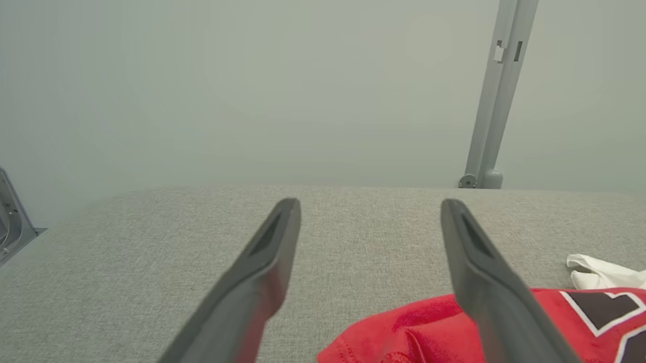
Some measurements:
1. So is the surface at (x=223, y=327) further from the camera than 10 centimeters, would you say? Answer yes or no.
No
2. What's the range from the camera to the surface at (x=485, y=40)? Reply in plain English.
The photo places the surface at (x=485, y=40) at a depth of 59.1 centimeters.
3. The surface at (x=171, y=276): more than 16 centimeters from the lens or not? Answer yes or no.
Yes
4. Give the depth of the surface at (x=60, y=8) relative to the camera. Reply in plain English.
The surface at (x=60, y=8) is at a depth of 62.0 centimeters.
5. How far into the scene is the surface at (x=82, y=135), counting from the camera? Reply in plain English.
The z-distance from the camera to the surface at (x=82, y=135) is 73.1 centimeters.
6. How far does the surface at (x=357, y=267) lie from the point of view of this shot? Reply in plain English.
The camera is separated from the surface at (x=357, y=267) by 28.9 centimeters.
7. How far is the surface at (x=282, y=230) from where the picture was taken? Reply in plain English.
Relative to the camera, the surface at (x=282, y=230) sits at a depth of 9.3 centimeters.
